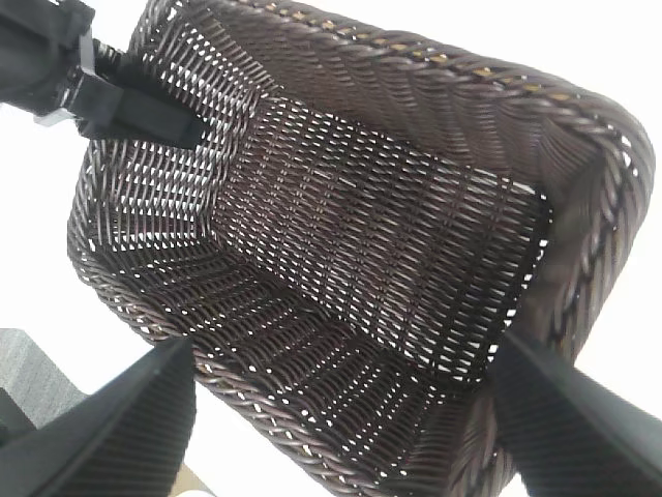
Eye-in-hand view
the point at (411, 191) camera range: 0.362 meters
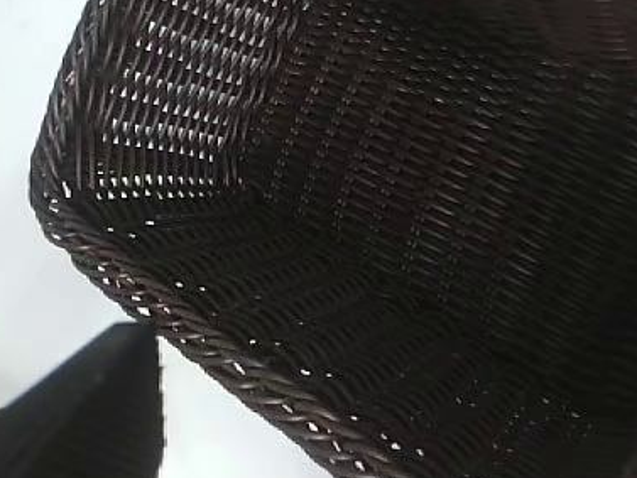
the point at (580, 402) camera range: 0.323 meters
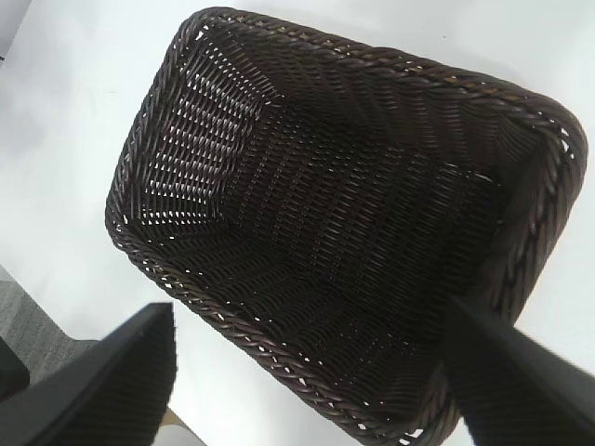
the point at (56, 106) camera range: 0.584 meters
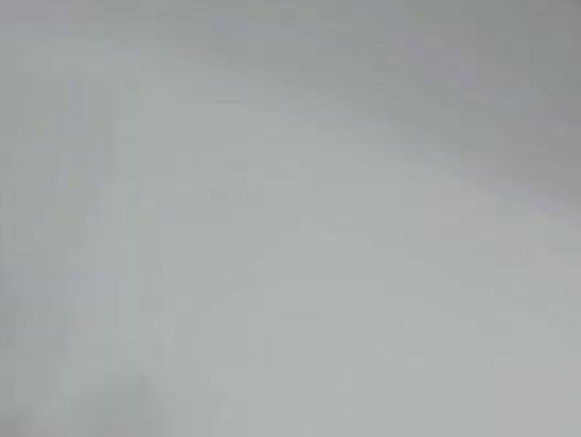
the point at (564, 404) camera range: 0.405 meters
